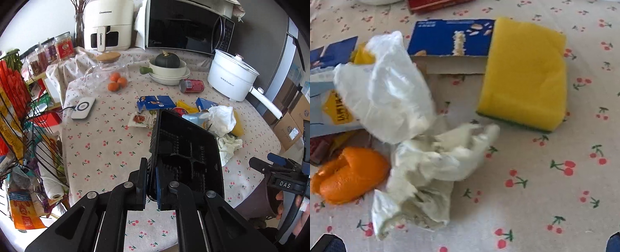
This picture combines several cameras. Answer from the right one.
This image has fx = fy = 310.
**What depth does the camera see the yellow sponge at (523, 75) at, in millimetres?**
214 mm

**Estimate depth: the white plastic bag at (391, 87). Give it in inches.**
7.2 in

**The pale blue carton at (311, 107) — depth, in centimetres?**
20.1 cm

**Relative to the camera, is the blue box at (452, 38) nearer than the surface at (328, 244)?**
no

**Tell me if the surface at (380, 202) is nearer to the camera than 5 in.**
no

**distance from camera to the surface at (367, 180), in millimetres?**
221 mm

